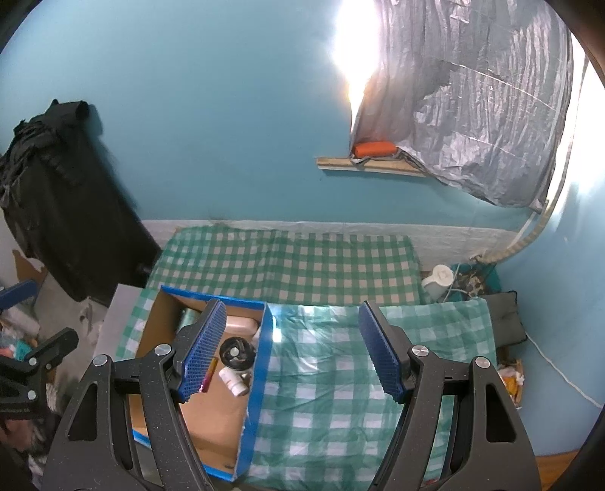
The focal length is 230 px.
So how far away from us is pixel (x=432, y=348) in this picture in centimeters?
It's 37.7 cm away.
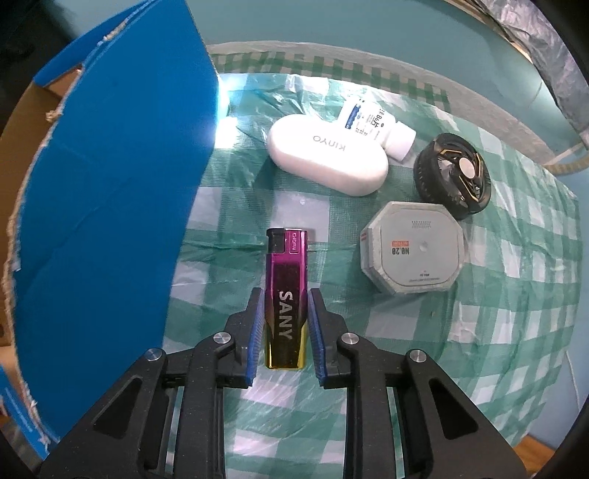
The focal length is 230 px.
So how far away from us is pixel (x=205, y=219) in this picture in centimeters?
It's 14.2 cm away.
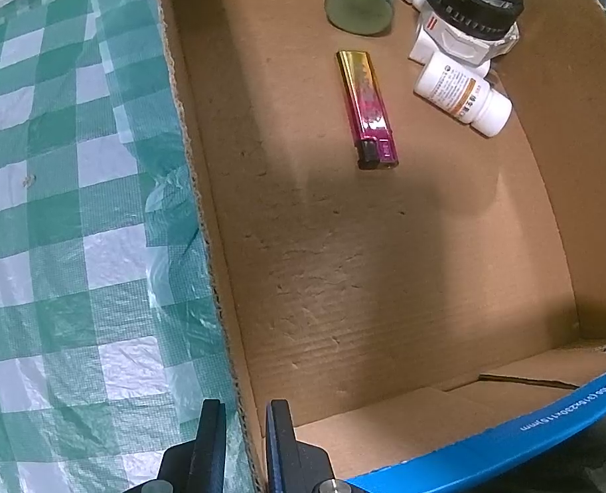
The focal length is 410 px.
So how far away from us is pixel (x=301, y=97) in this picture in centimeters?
It's 23.1 cm away.
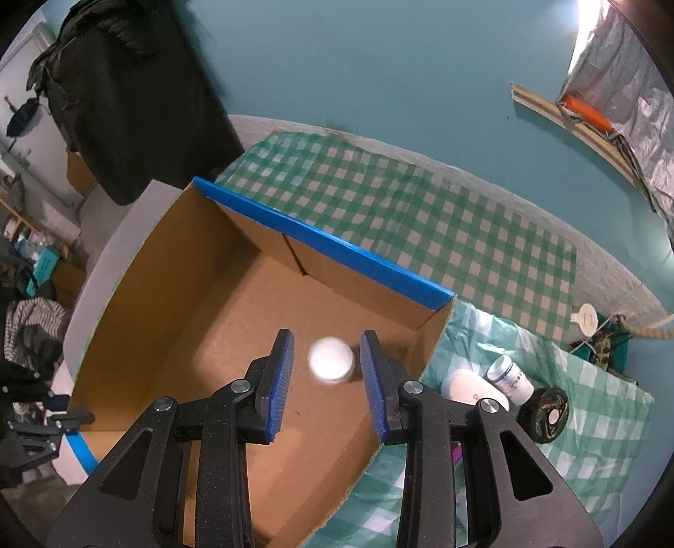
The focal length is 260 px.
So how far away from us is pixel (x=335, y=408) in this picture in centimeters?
It's 21.2 cm away.
